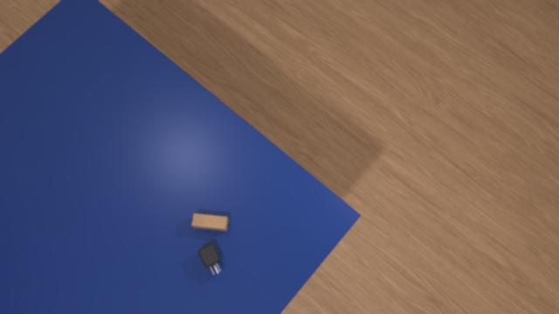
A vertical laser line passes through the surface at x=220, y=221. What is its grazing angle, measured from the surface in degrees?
90°.

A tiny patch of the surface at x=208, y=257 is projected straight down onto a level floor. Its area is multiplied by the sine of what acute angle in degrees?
89°.

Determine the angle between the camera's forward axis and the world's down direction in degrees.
17°.

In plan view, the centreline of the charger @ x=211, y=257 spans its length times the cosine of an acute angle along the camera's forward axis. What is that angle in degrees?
28°.

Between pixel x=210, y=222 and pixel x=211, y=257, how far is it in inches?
2.6 in.

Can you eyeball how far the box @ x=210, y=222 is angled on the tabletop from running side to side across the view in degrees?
6°.

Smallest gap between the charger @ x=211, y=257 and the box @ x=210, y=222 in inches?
1.2 in.

